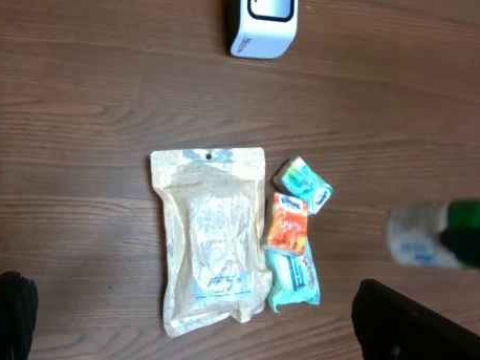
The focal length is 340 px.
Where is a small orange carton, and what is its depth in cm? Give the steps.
Pixel: (288, 223)
Edges: (284, 252), (292, 197)
Apparent size = √((292 − 284)² + (252 − 197)²) = 56 px
Actual size ≈ 7.4 cm
Depth = focal length × actual size ÷ apparent size = 340 × 7.4 ÷ 56 = 44.9 cm
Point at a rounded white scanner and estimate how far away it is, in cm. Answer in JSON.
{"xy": [263, 3], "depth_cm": 46.7}
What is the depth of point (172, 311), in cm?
41.2
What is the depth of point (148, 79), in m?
0.478
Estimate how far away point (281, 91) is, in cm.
53.4
